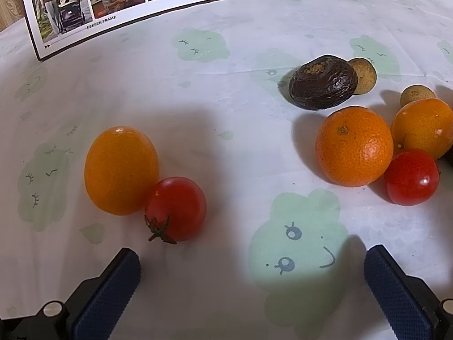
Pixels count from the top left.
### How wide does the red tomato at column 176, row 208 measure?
approximately 0.026m

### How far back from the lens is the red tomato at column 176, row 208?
approximately 0.105m

